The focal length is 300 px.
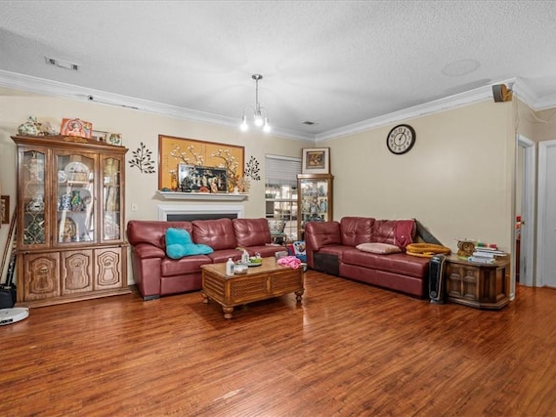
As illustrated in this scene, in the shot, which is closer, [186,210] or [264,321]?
[264,321]

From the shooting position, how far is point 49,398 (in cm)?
185

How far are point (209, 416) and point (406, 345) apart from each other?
1.68m

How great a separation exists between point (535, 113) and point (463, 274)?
106 inches

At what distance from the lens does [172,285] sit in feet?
12.4

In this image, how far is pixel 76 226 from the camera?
3.81m

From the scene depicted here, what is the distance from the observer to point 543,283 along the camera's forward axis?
420cm

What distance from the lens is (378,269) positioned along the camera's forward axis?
4.08 m

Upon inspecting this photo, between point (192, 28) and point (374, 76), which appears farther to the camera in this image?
point (374, 76)

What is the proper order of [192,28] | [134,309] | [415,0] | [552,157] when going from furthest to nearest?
[552,157]
[134,309]
[192,28]
[415,0]

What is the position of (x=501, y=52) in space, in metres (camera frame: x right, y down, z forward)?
(2.19, -1.53, 2.86)

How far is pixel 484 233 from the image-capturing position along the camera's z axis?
12.7 feet

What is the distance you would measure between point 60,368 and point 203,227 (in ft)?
8.65

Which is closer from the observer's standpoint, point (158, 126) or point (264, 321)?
point (264, 321)

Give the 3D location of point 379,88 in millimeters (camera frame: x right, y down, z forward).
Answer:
(1332, -1570, 3856)

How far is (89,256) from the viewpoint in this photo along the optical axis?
373cm

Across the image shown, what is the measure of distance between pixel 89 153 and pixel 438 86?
451cm

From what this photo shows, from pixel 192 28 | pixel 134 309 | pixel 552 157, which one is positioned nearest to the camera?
pixel 192 28

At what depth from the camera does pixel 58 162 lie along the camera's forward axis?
3.65 m

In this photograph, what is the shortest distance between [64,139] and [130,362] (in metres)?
2.85

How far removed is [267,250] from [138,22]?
10.6 ft

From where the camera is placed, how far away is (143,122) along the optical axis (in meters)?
4.53

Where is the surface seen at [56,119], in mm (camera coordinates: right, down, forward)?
(-2858, -1146, 3915)
